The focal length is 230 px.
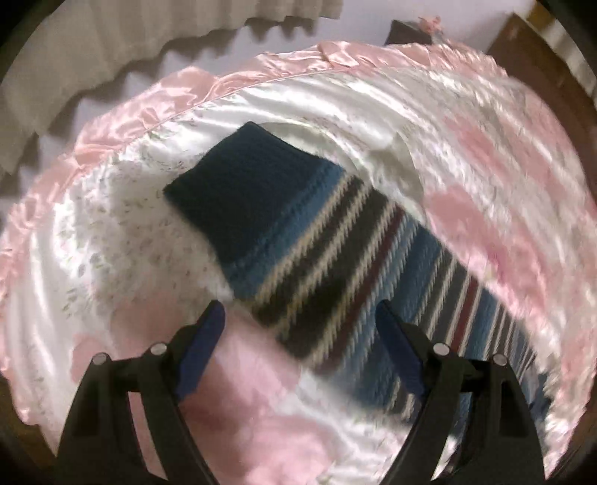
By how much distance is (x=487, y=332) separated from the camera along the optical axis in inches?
6.63

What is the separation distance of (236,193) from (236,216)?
1.7 cm

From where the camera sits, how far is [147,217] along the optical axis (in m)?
0.135

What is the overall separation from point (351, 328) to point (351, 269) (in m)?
0.040

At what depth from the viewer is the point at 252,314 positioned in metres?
0.133

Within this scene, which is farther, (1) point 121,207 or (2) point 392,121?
(2) point 392,121

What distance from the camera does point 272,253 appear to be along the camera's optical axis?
14.5 cm

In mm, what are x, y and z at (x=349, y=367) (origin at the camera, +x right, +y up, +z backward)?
(32, -80, -133)

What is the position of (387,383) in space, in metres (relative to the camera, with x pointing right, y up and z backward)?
(0.062, -0.099, -0.135)

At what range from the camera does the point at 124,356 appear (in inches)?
3.99

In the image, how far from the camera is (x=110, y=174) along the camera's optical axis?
0.450 feet

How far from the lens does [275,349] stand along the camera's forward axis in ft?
0.426

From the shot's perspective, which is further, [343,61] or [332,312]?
[343,61]

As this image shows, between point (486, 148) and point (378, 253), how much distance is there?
0.358 m

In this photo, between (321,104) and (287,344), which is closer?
(287,344)

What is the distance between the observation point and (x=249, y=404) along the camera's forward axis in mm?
114

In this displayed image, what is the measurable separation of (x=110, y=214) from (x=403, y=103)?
1.143 feet

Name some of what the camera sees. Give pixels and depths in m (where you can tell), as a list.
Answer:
- beige pleated curtain (75, 56)
- navy cuff (243, 187): 0.153 m
